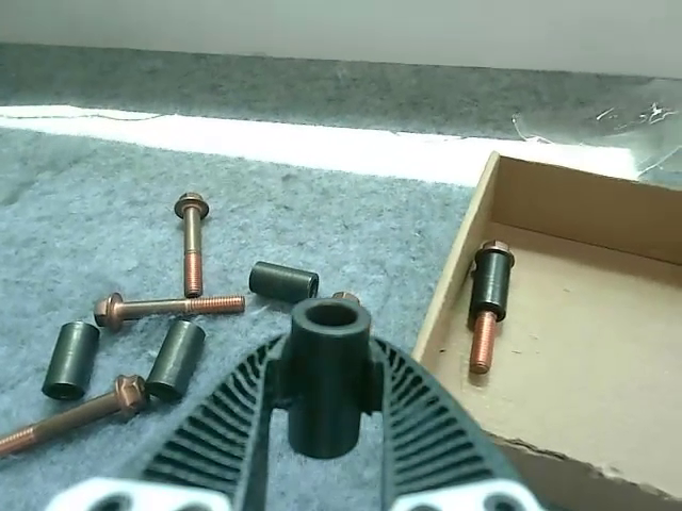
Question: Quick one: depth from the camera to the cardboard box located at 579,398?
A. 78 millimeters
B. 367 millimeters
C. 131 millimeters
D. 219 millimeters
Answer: D

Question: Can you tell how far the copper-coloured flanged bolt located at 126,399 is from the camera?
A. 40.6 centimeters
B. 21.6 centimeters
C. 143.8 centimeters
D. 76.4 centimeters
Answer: B

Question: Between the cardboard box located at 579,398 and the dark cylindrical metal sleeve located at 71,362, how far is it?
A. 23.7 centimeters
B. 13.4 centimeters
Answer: A

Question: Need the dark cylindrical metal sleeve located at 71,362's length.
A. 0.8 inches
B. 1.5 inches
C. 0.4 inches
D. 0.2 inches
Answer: B

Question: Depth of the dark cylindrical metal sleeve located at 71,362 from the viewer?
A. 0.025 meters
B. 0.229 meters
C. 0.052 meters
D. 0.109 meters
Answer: B

